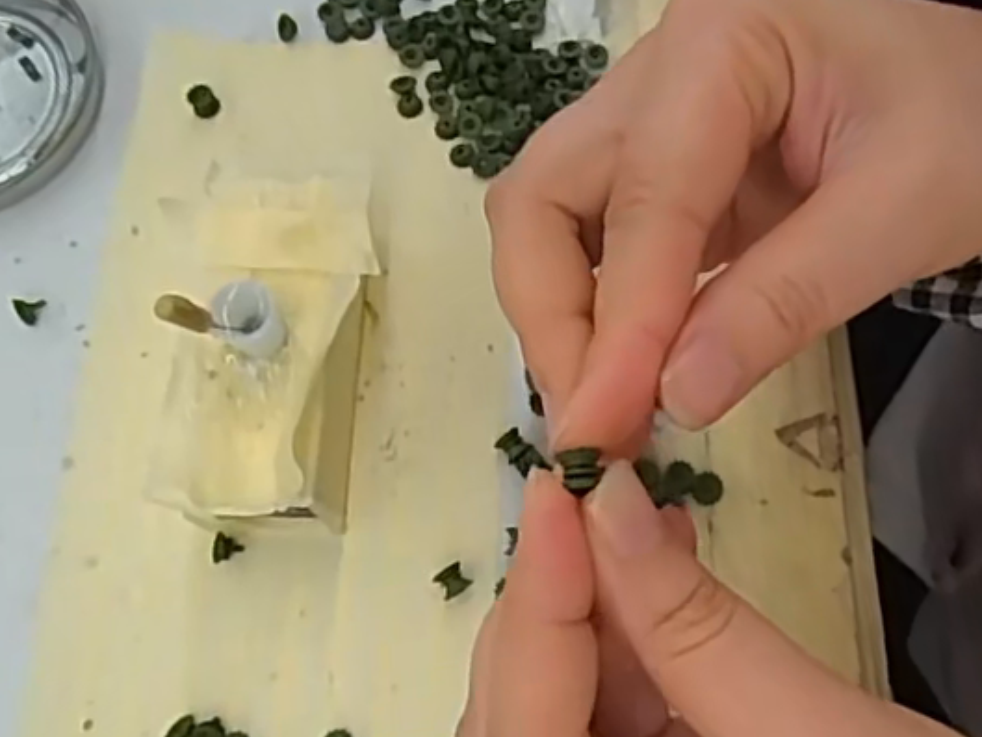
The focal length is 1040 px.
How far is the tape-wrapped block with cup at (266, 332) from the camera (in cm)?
24.6
